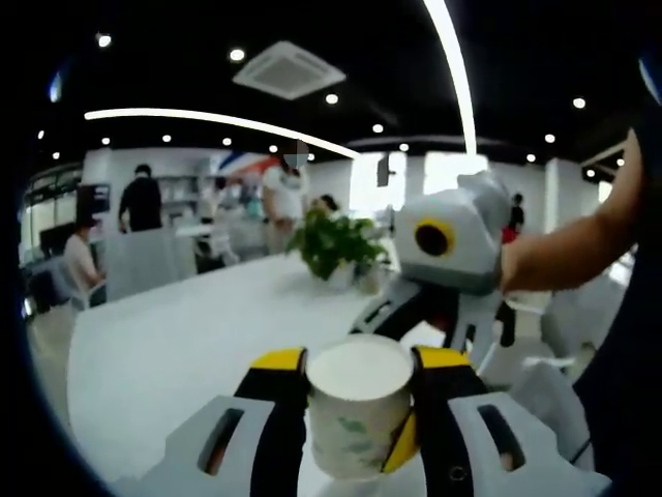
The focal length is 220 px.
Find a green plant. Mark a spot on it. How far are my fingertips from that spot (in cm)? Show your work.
Where the fingertips would meet: pixel (349, 340), depth: about 12.4 cm
Green plant: pixel (327, 242), depth: about 74.6 cm
Ahead = object depth - fingertip depth = 74.6 - 12.4 = 62.2 cm
Right of the fingertips: about -8.8 cm
Down from the fingertips: about -9.1 cm
Distance = sqrt(ahead^2 + right^2 + down^2) = sqrt(62.2^2 + (-8.8)^2 + (-9.1)^2) = 63.5 cm
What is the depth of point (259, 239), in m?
2.736
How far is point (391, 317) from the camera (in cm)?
16.1
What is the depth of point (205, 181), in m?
4.002
